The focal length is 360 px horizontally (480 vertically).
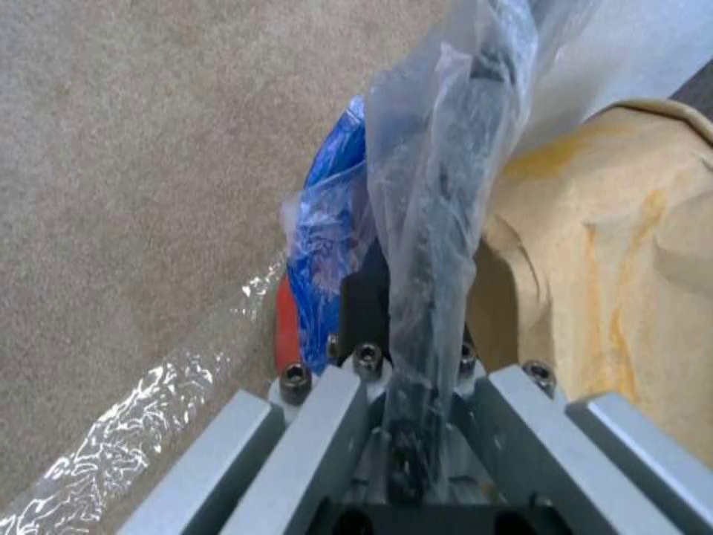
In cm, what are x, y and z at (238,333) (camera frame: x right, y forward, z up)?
(-10.5, 32.4, -4.5)

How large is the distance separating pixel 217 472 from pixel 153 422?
25.8cm

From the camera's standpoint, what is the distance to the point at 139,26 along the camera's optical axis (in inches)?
14.06

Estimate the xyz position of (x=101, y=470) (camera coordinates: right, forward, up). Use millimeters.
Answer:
(-181, 255, -109)

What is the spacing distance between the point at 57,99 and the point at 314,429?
362 mm

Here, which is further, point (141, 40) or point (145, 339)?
point (141, 40)

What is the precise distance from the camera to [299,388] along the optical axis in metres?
0.093

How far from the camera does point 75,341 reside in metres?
0.267

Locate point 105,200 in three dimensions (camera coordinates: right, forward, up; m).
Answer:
(-0.210, 0.301, 0.042)

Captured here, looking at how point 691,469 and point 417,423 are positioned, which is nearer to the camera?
point 691,469

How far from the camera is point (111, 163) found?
1.020 ft

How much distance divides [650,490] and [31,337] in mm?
342

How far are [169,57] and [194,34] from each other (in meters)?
0.038

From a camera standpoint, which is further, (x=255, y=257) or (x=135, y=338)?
(x=255, y=257)

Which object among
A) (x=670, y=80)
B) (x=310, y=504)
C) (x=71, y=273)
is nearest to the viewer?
(x=310, y=504)

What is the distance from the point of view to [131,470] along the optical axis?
10.34 inches

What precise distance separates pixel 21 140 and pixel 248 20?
24.4 cm

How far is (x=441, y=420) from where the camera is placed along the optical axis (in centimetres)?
8.6

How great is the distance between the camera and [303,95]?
43.5 centimetres

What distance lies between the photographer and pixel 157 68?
0.354 m

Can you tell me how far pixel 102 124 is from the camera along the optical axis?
12.43 inches

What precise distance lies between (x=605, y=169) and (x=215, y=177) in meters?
0.327

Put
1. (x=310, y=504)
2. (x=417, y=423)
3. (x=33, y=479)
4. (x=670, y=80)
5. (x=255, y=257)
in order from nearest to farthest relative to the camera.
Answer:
(x=310, y=504) → (x=417, y=423) → (x=670, y=80) → (x=33, y=479) → (x=255, y=257)
